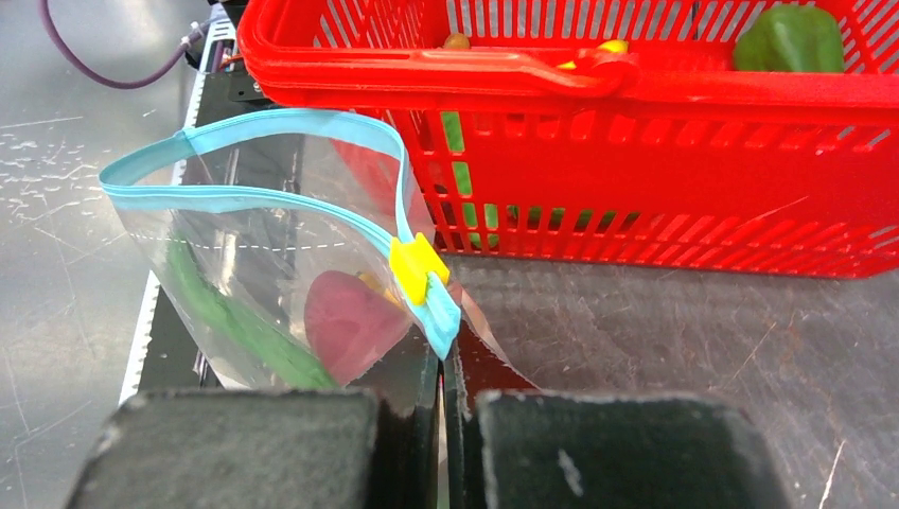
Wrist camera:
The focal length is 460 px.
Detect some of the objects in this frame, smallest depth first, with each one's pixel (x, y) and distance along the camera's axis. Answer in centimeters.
1. red plastic basket: [584, 130]; 22.0 cm
2. green bell pepper: [785, 37]; 39.2 cm
3. yellow object: [613, 46]; 45.4 cm
4. small brown object: [458, 40]; 47.2 cm

